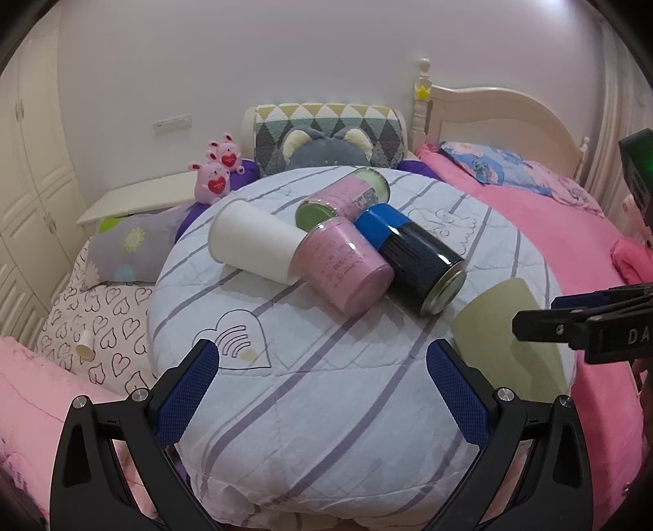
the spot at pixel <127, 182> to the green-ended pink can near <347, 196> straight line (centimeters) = 164.0
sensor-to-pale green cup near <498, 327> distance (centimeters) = 13.7
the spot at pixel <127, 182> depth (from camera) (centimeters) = 119.2
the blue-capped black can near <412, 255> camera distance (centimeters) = 20.6
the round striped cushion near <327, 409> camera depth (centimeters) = 15.6
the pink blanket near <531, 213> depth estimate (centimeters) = 72.3
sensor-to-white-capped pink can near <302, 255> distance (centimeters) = 21.3
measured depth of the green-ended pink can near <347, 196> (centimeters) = 26.5
